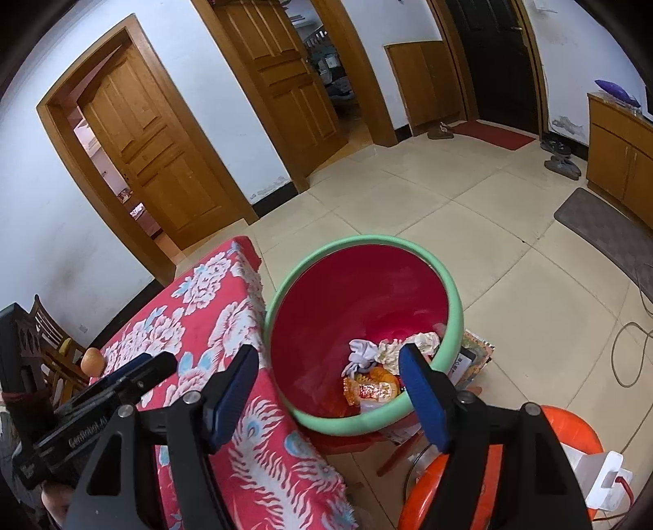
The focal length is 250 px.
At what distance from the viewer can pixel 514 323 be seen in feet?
2.07

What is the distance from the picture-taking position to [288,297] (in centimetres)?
34.9

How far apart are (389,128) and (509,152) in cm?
100.4

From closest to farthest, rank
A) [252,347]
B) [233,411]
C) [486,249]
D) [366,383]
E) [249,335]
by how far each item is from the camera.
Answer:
[233,411], [252,347], [249,335], [366,383], [486,249]

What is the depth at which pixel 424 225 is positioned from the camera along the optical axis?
108.5 centimetres

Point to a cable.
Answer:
(629, 355)

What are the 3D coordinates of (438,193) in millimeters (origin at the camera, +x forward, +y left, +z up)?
(1210, -604, 495)

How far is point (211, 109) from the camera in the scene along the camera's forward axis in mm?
1197

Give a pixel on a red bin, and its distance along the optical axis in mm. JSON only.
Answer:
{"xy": [359, 310], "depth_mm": 425}

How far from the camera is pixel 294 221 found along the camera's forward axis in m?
1.56

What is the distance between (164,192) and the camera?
1662mm

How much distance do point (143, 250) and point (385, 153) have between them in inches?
81.25

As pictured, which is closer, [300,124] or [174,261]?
[300,124]

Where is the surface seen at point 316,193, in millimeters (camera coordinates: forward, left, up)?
(1712, 78, 648)

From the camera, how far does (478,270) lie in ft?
2.68

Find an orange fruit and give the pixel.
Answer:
(92, 361)

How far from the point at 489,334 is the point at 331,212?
43.61 inches

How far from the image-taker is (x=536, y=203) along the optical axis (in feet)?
2.90

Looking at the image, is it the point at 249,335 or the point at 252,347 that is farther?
the point at 249,335

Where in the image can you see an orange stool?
(563, 428)

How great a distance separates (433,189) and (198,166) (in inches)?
64.15
